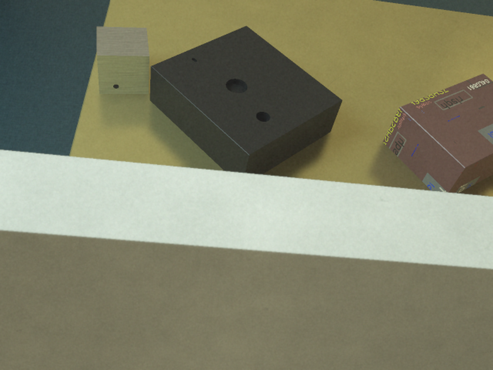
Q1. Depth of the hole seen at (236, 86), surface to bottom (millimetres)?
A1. Approximately 9 mm.

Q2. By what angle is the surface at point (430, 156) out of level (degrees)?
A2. Approximately 90 deg.

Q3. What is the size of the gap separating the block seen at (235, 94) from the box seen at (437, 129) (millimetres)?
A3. Approximately 77 mm.

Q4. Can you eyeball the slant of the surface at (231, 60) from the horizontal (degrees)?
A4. Approximately 0 deg.

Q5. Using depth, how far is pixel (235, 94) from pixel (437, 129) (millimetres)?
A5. Approximately 271 mm.

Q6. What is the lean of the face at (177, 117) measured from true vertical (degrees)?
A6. Approximately 0 deg.

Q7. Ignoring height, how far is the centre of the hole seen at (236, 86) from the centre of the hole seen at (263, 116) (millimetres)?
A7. Approximately 64 mm.

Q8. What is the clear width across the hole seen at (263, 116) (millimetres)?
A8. Approximately 19 mm.

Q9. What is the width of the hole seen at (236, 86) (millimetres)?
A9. Approximately 29 mm.

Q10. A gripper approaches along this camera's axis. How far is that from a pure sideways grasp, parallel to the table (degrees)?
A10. Approximately 50 deg.

